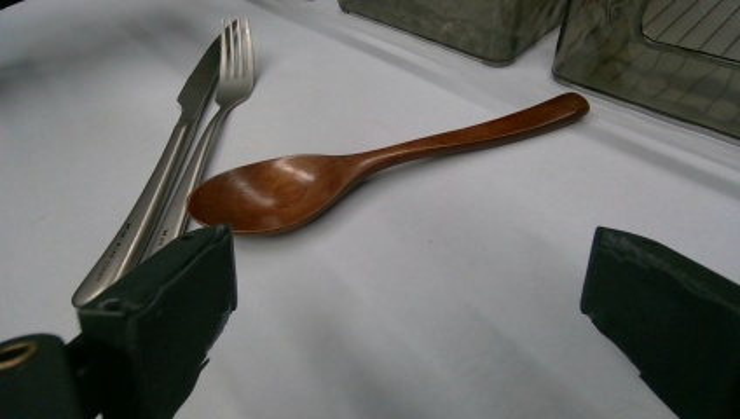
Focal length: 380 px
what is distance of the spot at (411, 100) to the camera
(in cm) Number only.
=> 20.1
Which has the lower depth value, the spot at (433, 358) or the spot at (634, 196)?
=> spot at (433, 358)
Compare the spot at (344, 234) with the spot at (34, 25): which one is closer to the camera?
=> spot at (344, 234)
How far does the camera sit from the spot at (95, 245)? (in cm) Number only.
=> 17.4
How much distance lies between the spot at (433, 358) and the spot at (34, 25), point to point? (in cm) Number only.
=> 48.7
